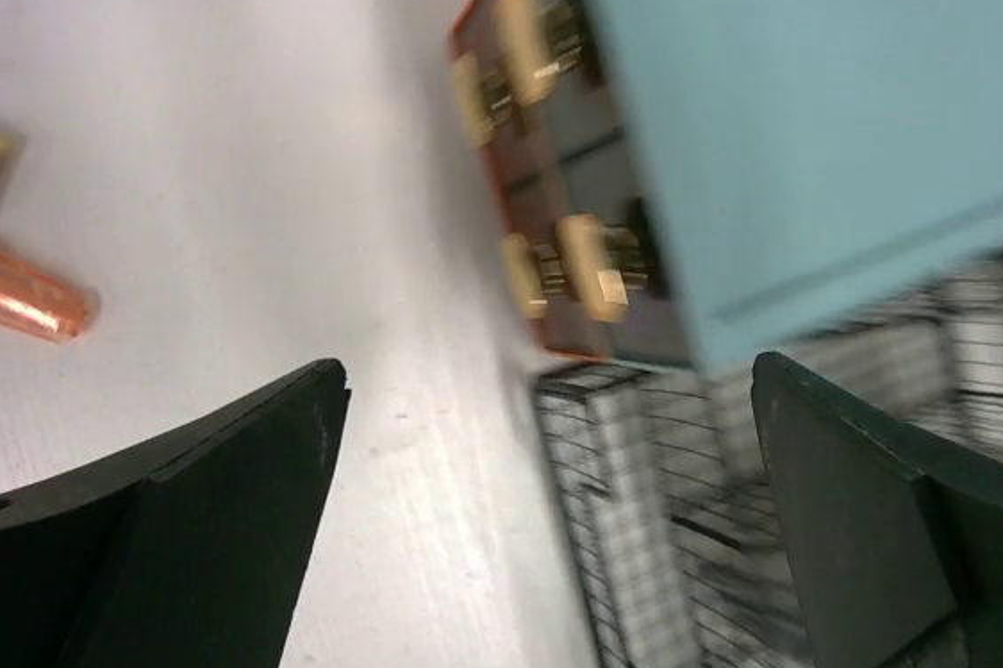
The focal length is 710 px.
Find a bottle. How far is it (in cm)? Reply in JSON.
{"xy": [40, 306], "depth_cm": 26.7}
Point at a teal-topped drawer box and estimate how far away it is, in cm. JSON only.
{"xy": [789, 88], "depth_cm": 24.7}
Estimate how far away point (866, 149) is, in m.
0.261
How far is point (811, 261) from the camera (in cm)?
24.8
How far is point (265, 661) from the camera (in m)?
0.109
